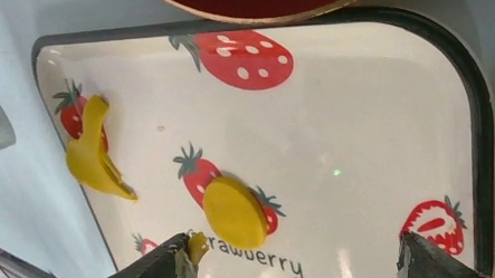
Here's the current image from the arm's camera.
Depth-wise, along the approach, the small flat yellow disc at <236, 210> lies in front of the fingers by 0.107m.
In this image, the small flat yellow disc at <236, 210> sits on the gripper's left.
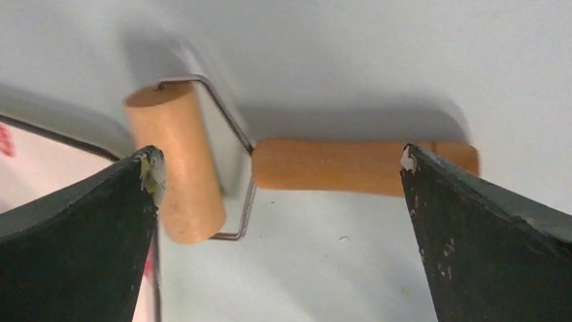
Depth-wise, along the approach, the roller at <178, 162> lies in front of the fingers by 0.042m.
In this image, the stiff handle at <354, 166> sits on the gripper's right.
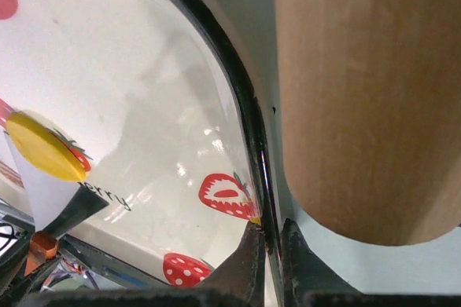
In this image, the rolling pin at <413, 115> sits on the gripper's right.
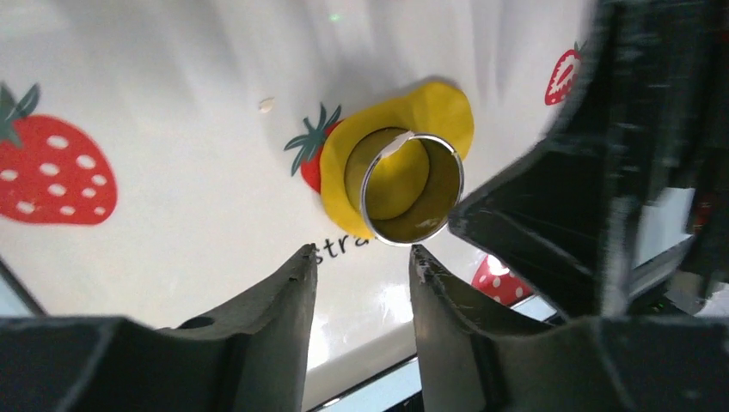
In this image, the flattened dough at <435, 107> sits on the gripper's right.
